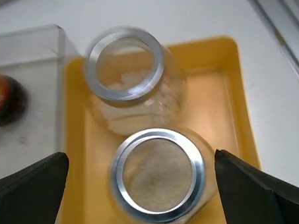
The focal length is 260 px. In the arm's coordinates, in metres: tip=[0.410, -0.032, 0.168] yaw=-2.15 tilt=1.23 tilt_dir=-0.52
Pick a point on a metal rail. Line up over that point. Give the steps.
Metal rail: at (297, 35)
Where the gripper would land: (153, 169)
Gap right in the picture ≈ 0.160 m
Gap up in the picture ≈ 0.169 m
Picture right, in the arm's axes = (cos(yaw), sin(yaw)) = (cos(-2.15), sin(-2.15)) = (-0.547, -0.837)
Picture up, in the arm's axes = (-sin(yaw), cos(yaw)) = (0.837, -0.547)
Move = gap right × picture right + gap up × picture up = 0.160 × (-0.547, -0.837) + 0.169 × (0.837, -0.547) = (0.054, -0.226) m
New position = tip + move = (0.410, -0.032) + (0.054, -0.226) = (0.464, -0.258) m
Length of the move = √(0.054² + (-0.226)²) = 0.232 m
Lined up to begin with (within 0.02 m)? 0.232 ≥ 0.02, so no
